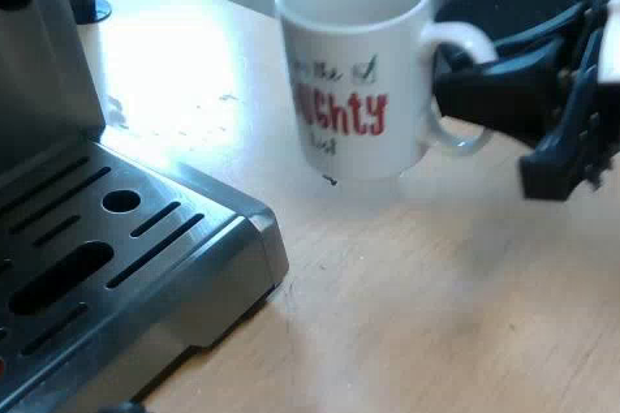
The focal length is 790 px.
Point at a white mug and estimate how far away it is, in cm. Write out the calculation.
Pixel: (349, 78)
Edges: (290, 79), (490, 42)
Apparent size = √((490 − 290)² + (79 − 42)²) = 203 px
Real size ≈ 10.5 cm
Distance = focal length × real size ÷ apparent size = 790 × 10.5 ÷ 203 = 40.9 cm
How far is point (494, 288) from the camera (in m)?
0.47
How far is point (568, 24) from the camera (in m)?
0.38
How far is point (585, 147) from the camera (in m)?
0.35
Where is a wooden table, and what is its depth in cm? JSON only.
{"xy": [473, 339], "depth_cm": 44.1}
